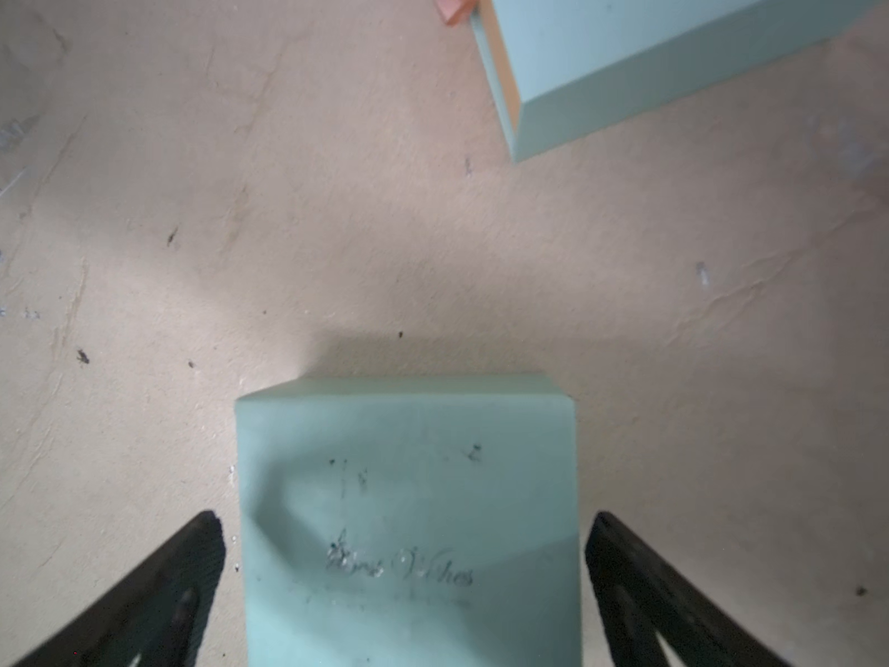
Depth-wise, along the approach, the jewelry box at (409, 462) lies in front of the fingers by 9 millimeters.
